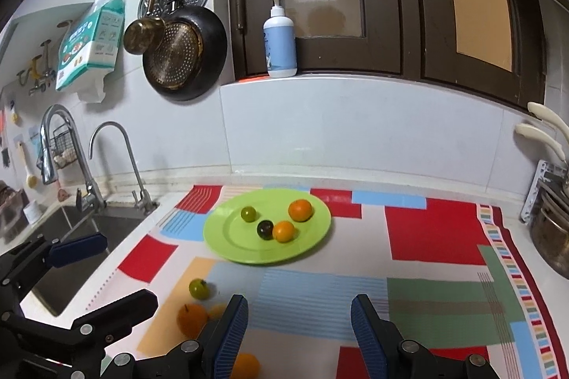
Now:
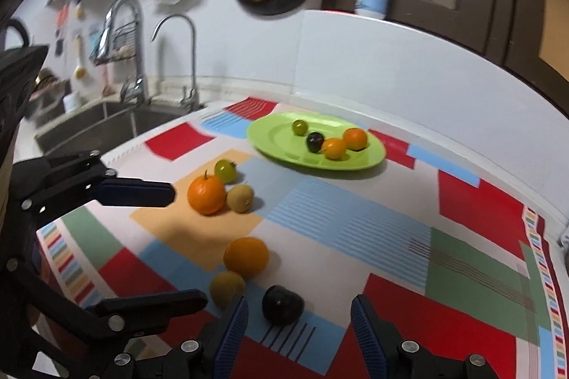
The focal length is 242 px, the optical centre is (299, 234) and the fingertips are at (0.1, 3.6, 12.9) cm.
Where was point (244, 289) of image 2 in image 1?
out of view
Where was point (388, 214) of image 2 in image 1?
[346, 282]
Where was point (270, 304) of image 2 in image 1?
out of view
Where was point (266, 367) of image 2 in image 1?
out of view
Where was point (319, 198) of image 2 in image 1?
[284, 289]
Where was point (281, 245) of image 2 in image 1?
[266, 348]
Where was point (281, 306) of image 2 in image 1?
out of view
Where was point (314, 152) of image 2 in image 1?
[267, 239]
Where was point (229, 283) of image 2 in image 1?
out of view
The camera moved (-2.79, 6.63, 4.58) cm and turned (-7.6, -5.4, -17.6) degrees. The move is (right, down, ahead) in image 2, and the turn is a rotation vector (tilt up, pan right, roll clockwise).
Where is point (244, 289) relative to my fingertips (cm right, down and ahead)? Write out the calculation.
Same point in image 1: out of view, so can't triangulate
Depth: about 15.9 cm
Right of the camera: about -3.7 cm
Down from the camera: about 3.8 cm
Offset = (right, down, depth) - fingertips = (-3.7, 3.8, 15.9) - (0.1, 3.6, 12.9) = (-3.8, 0.2, 3.0) cm
If I closed now, would that point be between the fingertips? no
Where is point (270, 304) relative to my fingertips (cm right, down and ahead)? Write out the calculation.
Same point in image 1: out of view, so can't triangulate
Depth: about 14.9 cm
Right of the camera = (x - centre x) * depth / focal length = (270 - 299) * 14.9 / 242 = -1.8 cm
Down from the camera = (y - centre y) * depth / focal length = (304 - 234) * 14.9 / 242 = 4.3 cm
Offset = (right, down, depth) - fingertips = (-1.8, 4.3, 14.9) - (0.1, 3.6, 12.9) = (-1.9, 0.7, 2.0) cm
If I closed now, would that point be between the fingertips? no
